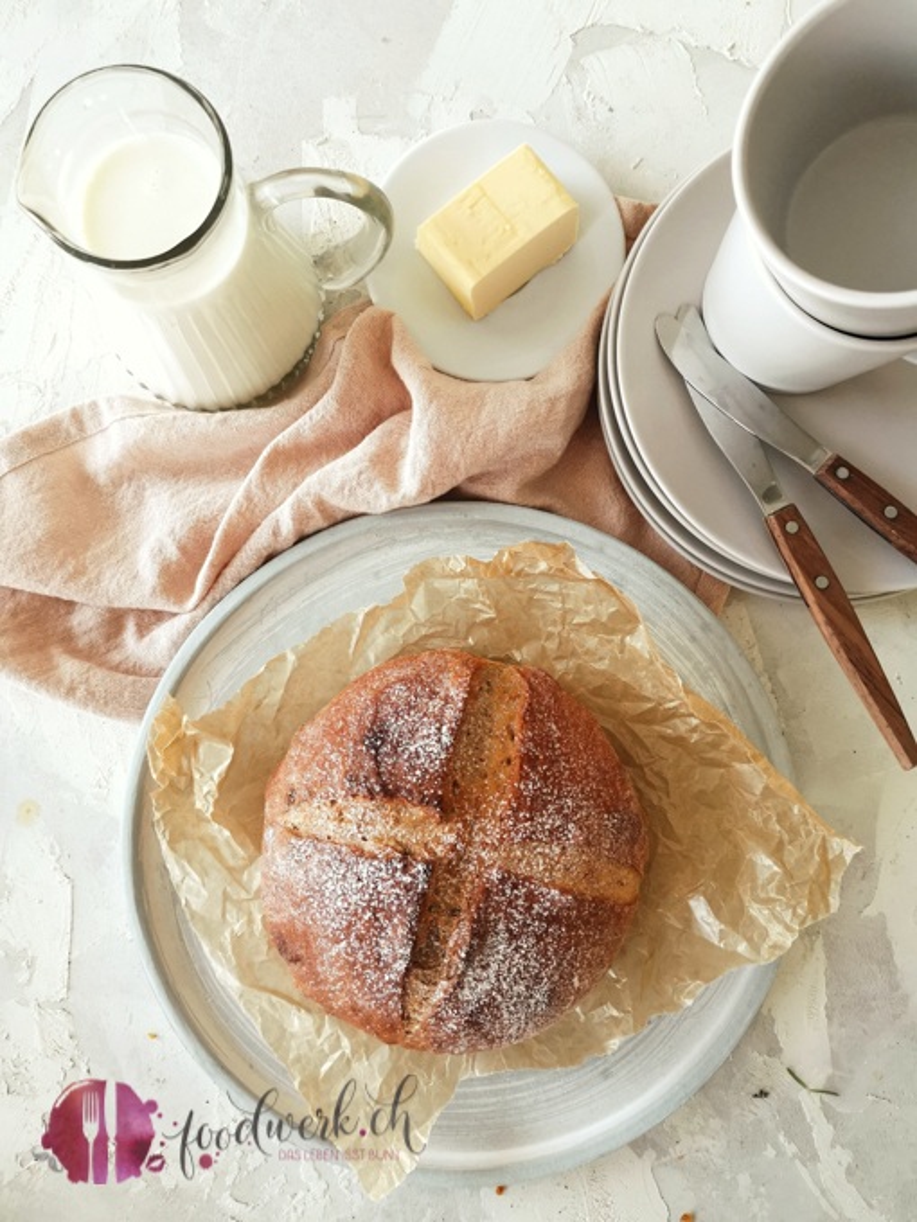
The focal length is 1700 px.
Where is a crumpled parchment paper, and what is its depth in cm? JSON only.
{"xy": [651, 726], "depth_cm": 82.9}
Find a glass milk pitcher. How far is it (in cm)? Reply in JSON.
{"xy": [186, 234], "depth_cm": 80.6}
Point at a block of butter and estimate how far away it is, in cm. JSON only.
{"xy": [500, 232], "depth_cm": 85.2}
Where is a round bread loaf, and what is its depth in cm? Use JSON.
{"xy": [450, 854], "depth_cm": 75.9}
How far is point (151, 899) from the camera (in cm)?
85.8
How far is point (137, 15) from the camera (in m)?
0.940
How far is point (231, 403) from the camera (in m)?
0.897
